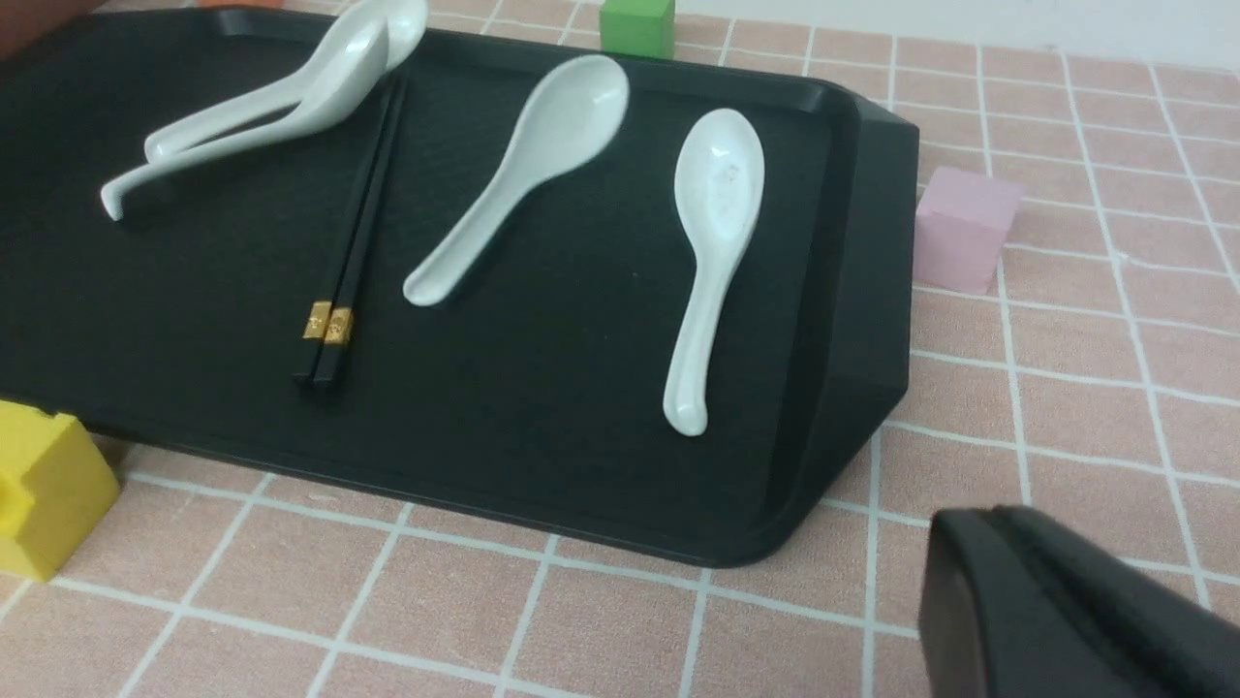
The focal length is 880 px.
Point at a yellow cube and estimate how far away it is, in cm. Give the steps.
Pixel: (44, 486)
Endpoints: (60, 414), (60, 569)
Apparent size = 569 - 414 = 155 px
Real size: about 4.6 cm
Depth = focal length * real size / apparent size = 880 * 4.6 / 155 = 26.1 cm
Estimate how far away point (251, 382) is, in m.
0.314
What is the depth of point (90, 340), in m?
0.328
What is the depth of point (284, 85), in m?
0.426
